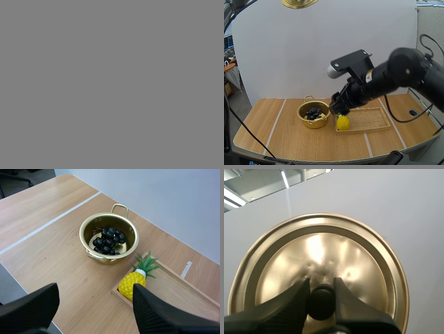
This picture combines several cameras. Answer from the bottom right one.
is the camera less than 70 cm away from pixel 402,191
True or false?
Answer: True.
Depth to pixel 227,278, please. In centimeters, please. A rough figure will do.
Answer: 33 cm.
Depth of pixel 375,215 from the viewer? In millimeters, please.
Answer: 376 mm.
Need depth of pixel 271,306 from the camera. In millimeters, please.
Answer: 72 mm.
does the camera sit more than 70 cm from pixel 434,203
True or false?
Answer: False.
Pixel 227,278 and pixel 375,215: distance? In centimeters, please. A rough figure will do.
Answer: 42 cm.
